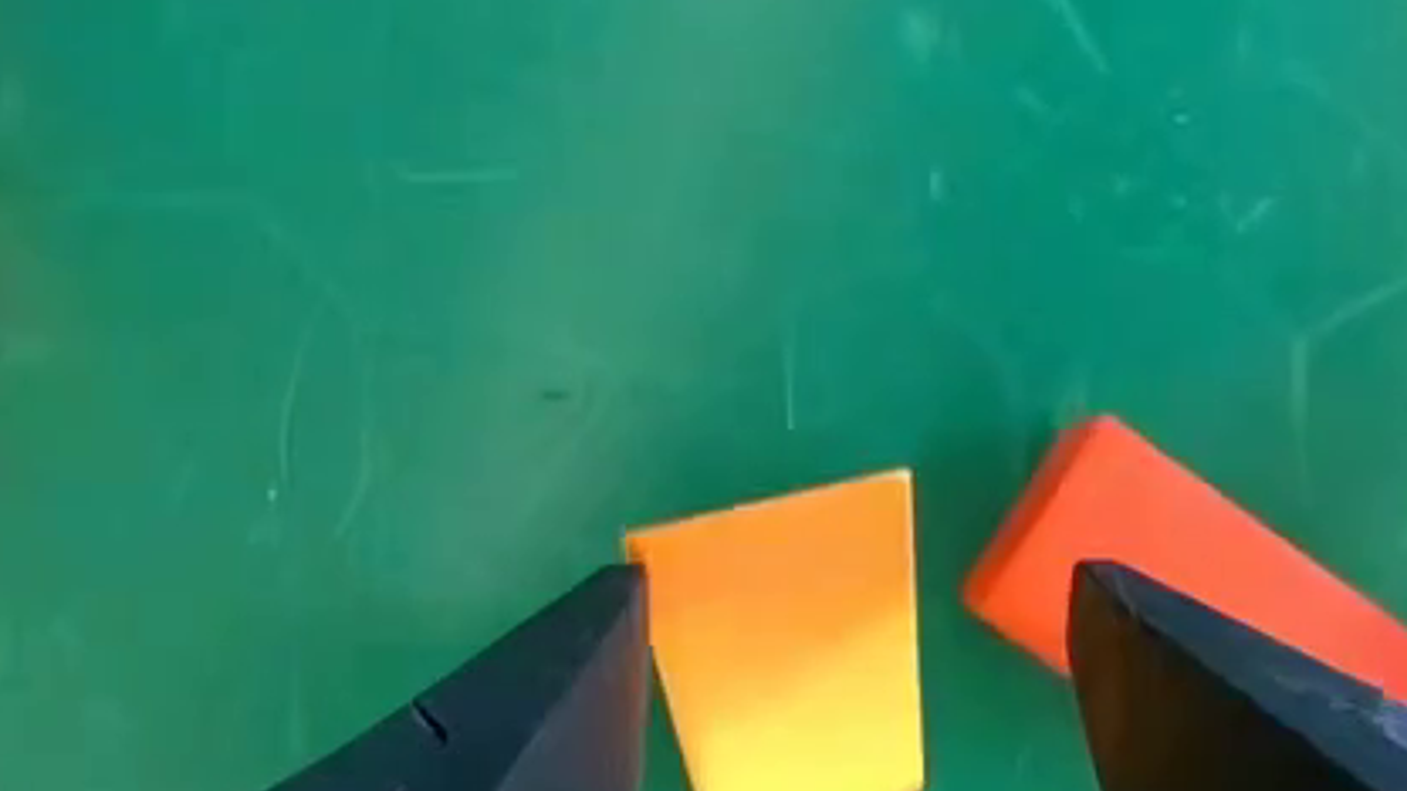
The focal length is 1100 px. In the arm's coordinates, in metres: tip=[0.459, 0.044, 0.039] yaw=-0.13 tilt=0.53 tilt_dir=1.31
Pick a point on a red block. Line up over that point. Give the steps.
Red block: pixel (1114, 505)
Where the gripper would land: (868, 618)
Error right in the image: about 0.030 m
Error up in the image: about 0.013 m
Image right, in the arm's axes = (cos(yaw), sin(yaw)) = (cos(-0.13), sin(-0.13)) = (0.992, -0.130)
Image up, in the arm's axes = (-sin(yaw), cos(yaw)) = (0.130, 0.992)
Move = error right * image right + error up * image up = 0.030 * (0.992, -0.130) + 0.013 * (0.130, 0.992) = (0.031, 0.009) m
Goal = tip + move = (0.459, 0.044) + (0.031, 0.009) = (0.490, 0.053) m
Distance to move = sqrt(0.031^2 + 0.009^2) = 0.032 m
Lined up before the move (within 0.02 m)? 0.032 >= 0.02, so no
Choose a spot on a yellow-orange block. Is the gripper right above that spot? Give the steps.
Yellow-orange block: pixel (776, 576)
Where the gripper would land: (868, 618)
Error right in the image: about -0.011 m
Error up in the image: about 0.005 m
Image right, in the arm's axes = (cos(yaw), sin(yaw)) = (cos(-0.13), sin(-0.13)) = (0.992, -0.130)
Image up, in the arm's axes = (-sin(yaw), cos(yaw)) = (0.130, 0.992)
Move = error right * image right + error up * image up = -0.011 * (0.992, -0.130) + 0.005 * (0.130, 0.992) = (-0.010, 0.006) m
Goal = tip + move = (0.459, 0.044) + (-0.010, 0.006) = (0.449, 0.050) m
Distance to move = sqrt((-0.010)^2 + 0.006^2) = 0.012 m
Lined up (within 0.02 m)? 0.012 < 0.02, so yes
